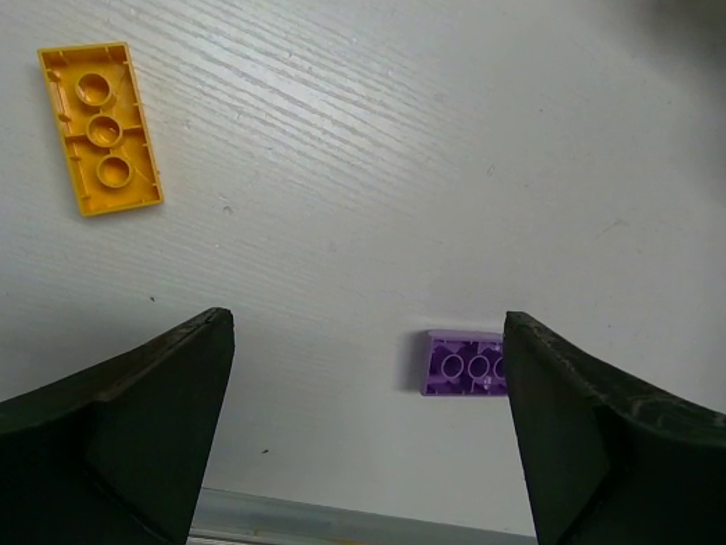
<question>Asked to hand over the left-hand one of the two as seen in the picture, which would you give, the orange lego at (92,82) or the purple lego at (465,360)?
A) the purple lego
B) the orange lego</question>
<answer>B</answer>
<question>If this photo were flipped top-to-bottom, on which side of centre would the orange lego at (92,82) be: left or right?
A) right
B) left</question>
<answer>B</answer>
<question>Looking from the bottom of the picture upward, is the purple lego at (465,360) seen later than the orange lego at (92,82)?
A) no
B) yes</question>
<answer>A</answer>
